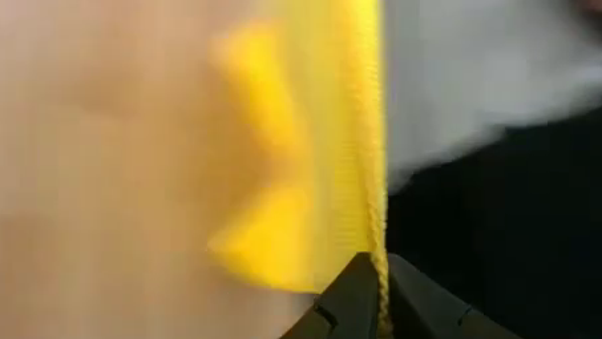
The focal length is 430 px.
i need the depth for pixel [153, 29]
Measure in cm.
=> The depth of pixel [153, 29] is 41.1 cm.
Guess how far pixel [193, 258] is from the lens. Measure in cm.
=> Pixel [193, 258] is at a depth of 37.0 cm.
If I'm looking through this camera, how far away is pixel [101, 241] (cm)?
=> The depth of pixel [101, 241] is 32.6 cm.
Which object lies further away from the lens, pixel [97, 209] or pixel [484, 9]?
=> Of pixel [97, 209] and pixel [484, 9], the one with the larger depth is pixel [484, 9].
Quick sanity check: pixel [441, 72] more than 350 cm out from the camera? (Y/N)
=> N
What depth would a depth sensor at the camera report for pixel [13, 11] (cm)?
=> The range from the camera to pixel [13, 11] is 33.5 cm.
